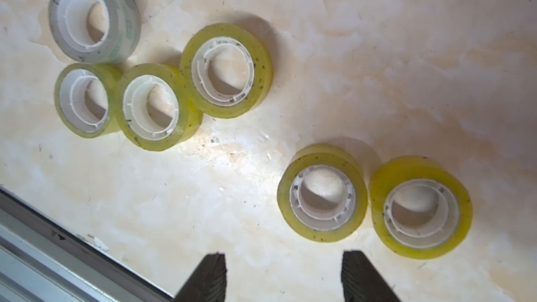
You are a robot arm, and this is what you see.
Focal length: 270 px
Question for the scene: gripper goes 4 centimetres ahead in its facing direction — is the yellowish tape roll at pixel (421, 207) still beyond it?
Yes.
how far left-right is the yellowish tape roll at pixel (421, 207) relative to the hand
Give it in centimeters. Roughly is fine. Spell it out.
Eight centimetres to the right.
